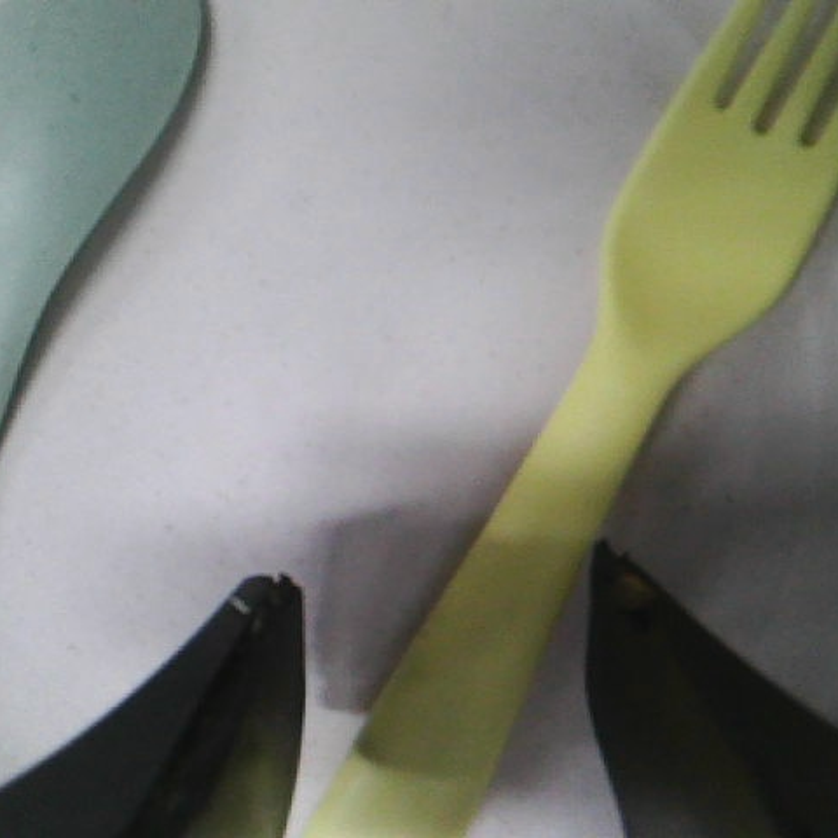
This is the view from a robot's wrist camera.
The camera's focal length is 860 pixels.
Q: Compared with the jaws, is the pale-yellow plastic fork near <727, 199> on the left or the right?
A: It's right for the pale-yellow plastic fork near <727, 199>.
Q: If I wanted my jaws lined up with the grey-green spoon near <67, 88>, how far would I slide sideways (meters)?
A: Close to 0.057 m left.
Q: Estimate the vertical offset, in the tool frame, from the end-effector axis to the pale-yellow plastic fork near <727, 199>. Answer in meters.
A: Shift 0.055 m up.
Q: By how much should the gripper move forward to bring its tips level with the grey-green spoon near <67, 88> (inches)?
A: 1.6 in from the fingertips.
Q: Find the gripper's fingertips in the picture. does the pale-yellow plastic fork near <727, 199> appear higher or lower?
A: In the picture, the pale-yellow plastic fork near <727, 199> appears higher than the gripper's fingertips.
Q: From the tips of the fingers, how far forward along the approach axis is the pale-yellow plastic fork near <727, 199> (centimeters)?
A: Looks like 2.2 cm.
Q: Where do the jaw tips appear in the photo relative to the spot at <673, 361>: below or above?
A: The jaw tips appear below the spot at <673, 361> in the photo.
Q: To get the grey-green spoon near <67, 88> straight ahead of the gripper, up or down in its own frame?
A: You'd move up.
